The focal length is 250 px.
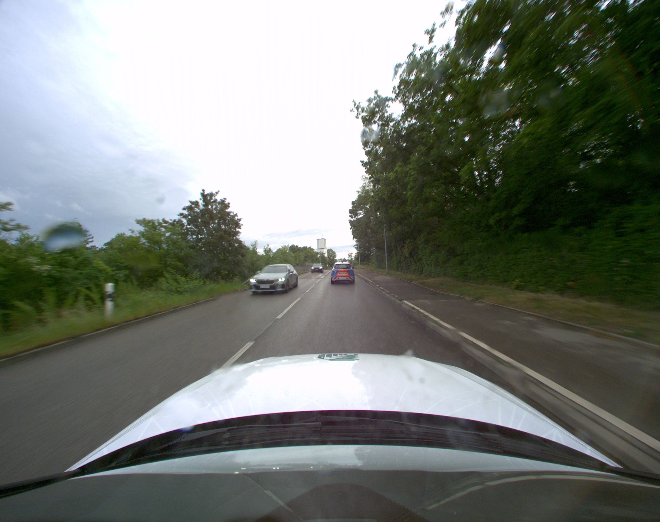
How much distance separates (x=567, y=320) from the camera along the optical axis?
5.00m

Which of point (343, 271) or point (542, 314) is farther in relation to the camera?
point (343, 271)

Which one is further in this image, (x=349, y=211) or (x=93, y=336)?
(x=349, y=211)

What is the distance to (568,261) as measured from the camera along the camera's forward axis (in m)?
6.99

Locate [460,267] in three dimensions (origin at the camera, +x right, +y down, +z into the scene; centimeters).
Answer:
(644, 40, 1266)

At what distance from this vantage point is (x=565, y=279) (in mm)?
7084

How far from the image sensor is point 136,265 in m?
12.1

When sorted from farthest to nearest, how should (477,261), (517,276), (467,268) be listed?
(467,268) > (477,261) > (517,276)

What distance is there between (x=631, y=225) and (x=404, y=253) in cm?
1714

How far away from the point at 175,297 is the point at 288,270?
7149 mm

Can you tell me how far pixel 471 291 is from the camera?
31.0 ft

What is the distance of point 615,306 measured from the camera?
565 cm

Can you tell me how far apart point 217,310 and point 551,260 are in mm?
10742

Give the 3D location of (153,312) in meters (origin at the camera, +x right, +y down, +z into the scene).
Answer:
(-5.49, 1.59, 7.50)

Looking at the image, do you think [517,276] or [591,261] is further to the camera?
[517,276]

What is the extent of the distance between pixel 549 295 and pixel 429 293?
4.08 metres

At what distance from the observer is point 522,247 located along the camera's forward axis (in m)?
9.25

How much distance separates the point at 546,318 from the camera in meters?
5.42

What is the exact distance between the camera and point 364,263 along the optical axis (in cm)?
6289

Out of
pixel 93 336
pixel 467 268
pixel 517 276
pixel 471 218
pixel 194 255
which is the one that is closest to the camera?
pixel 93 336

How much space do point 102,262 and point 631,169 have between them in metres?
18.5

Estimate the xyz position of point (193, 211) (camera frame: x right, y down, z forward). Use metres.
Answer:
(-9.20, -3.11, 16.10)

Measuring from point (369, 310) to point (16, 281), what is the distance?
1308 centimetres
